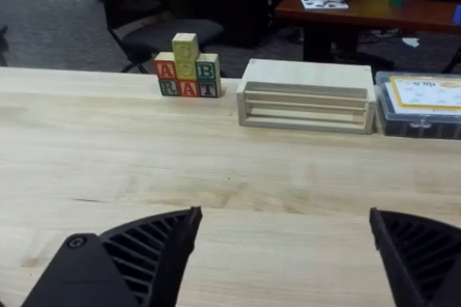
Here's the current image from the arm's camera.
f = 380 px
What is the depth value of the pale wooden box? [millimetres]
It's about 527 mm away.
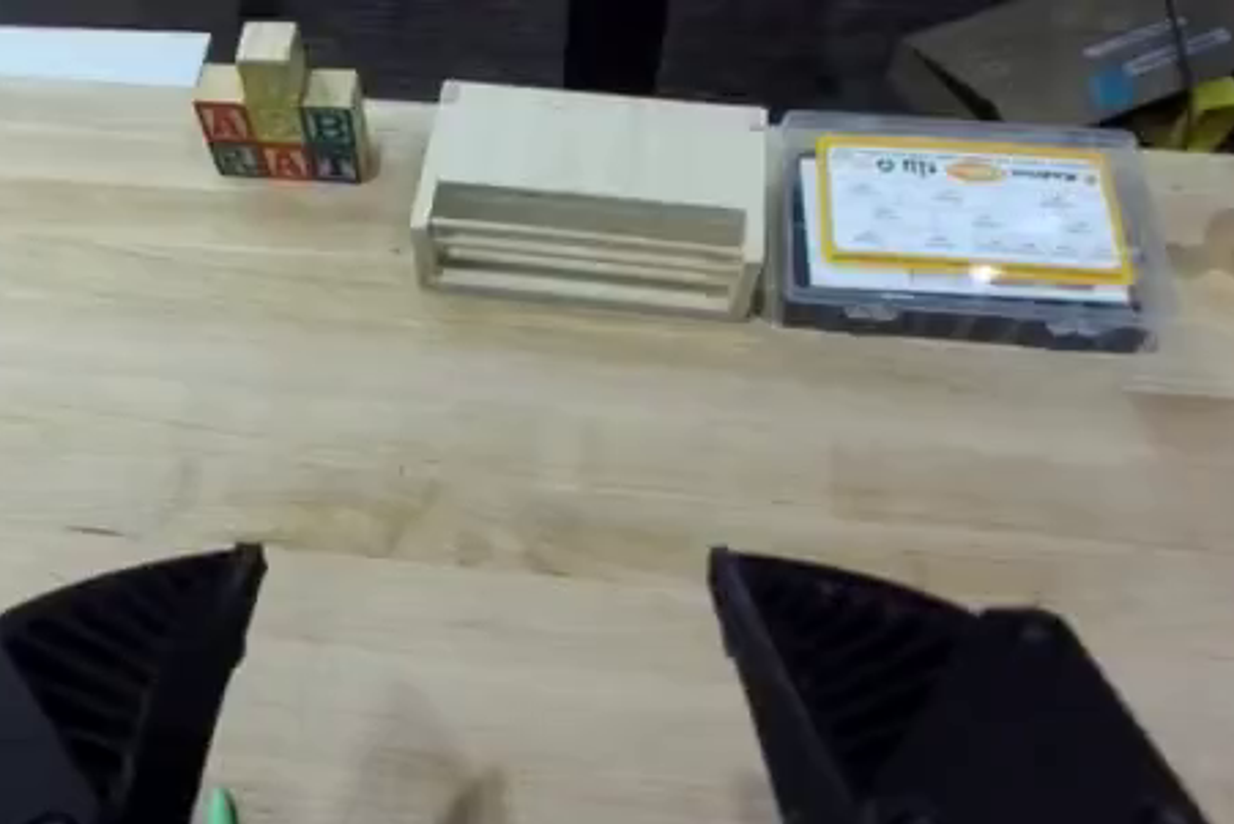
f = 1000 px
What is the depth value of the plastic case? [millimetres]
It's about 522 mm away.
